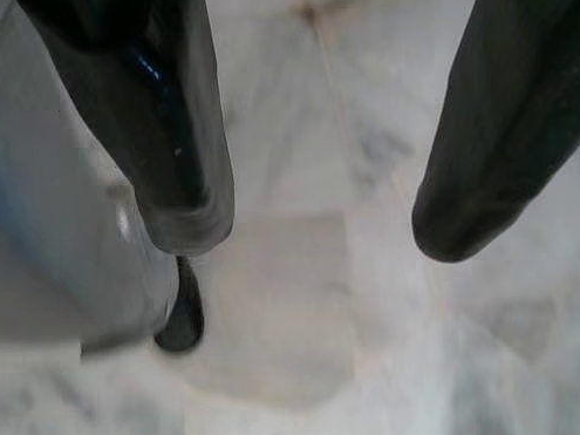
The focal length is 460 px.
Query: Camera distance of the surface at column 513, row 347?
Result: 25 in
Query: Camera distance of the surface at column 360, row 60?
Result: 27 in
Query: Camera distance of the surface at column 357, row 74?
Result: 27 in
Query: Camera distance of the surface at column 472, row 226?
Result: 3 in
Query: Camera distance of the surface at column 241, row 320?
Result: 23 in
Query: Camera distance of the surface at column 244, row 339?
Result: 23 in
